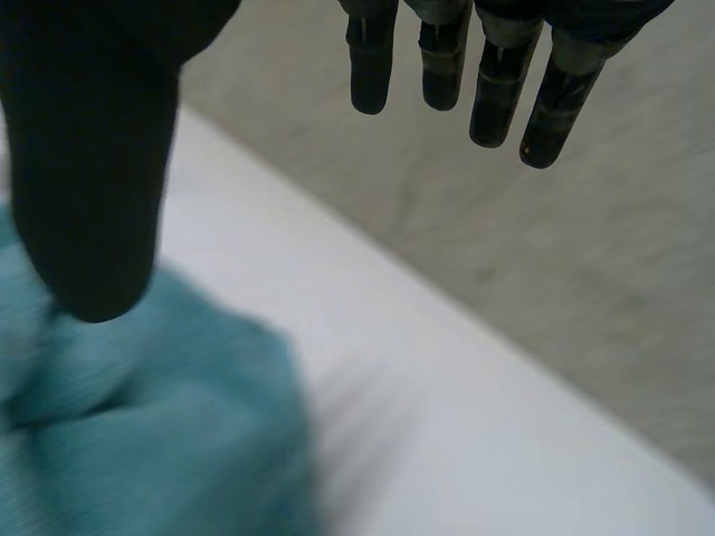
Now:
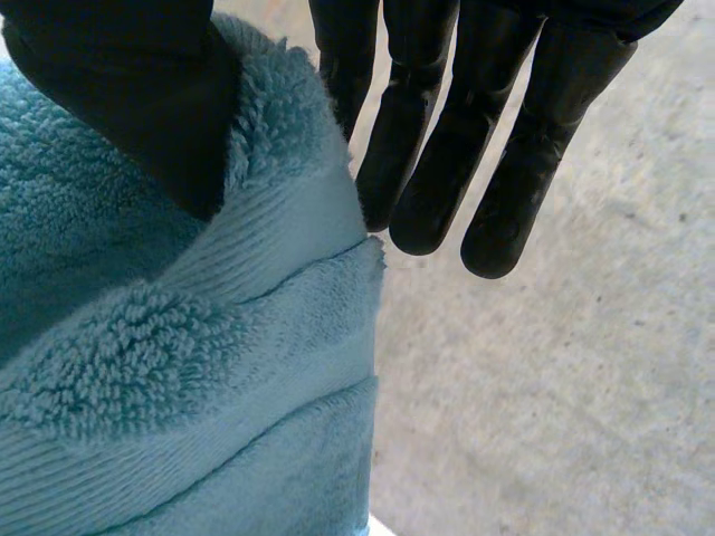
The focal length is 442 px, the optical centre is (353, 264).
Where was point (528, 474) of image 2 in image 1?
[644, 288]
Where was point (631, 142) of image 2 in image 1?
out of view
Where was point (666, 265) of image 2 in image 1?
out of view
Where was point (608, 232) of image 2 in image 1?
out of view
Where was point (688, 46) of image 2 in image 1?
out of view
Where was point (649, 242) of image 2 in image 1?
out of view
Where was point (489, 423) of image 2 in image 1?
[604, 240]
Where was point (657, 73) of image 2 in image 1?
out of view
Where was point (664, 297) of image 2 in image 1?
out of view
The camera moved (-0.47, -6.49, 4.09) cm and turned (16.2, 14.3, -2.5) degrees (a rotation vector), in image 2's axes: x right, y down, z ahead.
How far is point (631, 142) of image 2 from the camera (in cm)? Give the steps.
In image 1: out of view, so can't triangulate
Depth by eye ≈ 60.2 cm
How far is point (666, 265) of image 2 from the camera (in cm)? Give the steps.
In image 1: out of view, so can't triangulate
Depth by eye ≈ 58.1 cm
